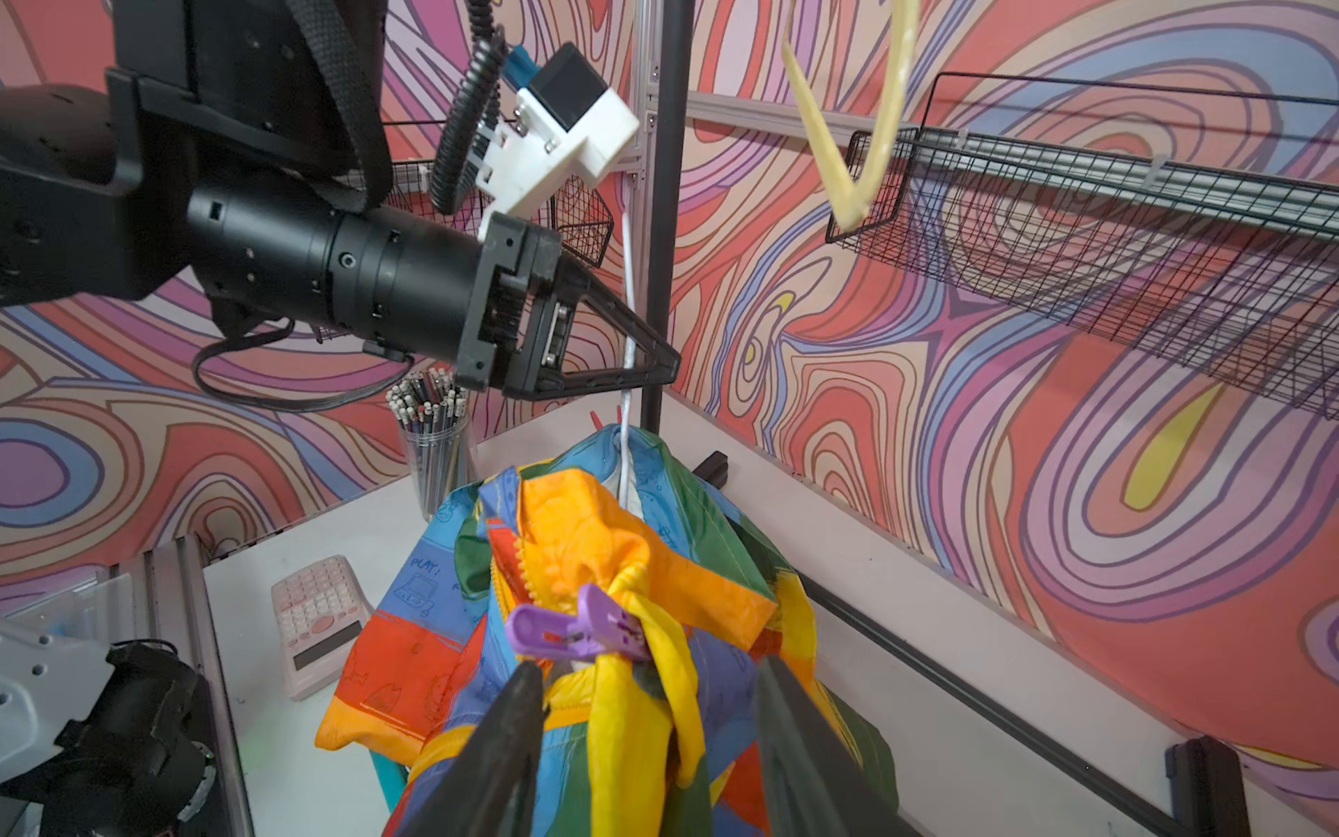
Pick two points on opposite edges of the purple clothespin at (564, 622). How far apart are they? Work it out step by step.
Physical span ≈ 3.7 cm
Opposite edges: (506, 623), (639, 621)
Span in pixels = sqrt((639 - 506)^2 + (623 - 621)^2) = 133 px
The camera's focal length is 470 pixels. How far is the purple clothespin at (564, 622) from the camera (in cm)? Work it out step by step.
Distance from the camera = focal length * physical span / span in pixels = 470 * 3.7 / 133 = 13.1 cm
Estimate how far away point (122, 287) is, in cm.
16.7
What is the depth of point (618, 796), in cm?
10.9
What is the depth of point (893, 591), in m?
0.60
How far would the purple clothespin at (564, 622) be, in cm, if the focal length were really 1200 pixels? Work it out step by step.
Distance from the camera = focal length * physical span / span in pixels = 1200 * 3.7 / 133 = 33.4 cm
